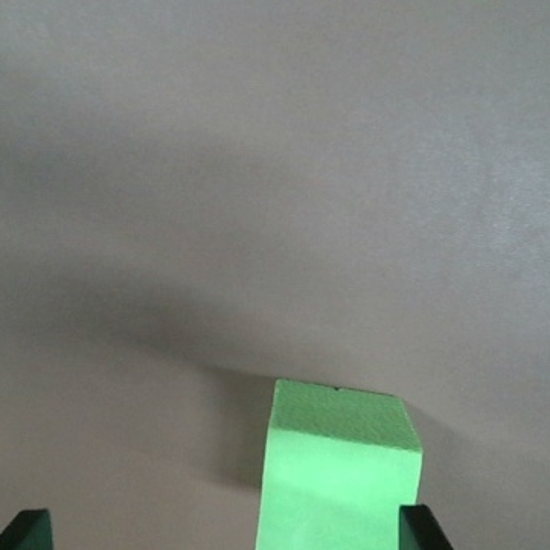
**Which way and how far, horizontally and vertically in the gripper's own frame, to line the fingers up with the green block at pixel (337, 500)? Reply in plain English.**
Move 3.9 cm right and 2.6 cm down.

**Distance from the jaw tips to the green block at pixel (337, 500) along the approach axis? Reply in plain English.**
6.2 cm along the approach axis.

